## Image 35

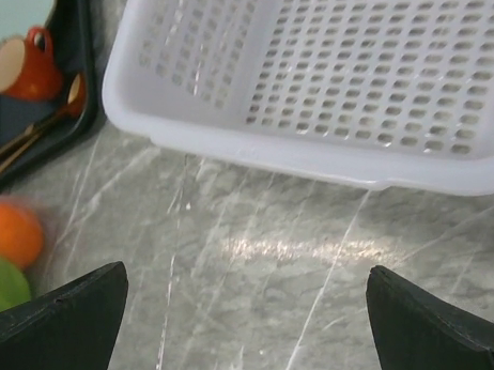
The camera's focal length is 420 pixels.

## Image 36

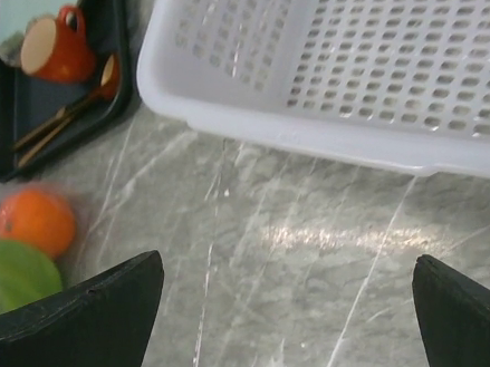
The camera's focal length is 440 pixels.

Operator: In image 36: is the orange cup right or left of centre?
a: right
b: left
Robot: b
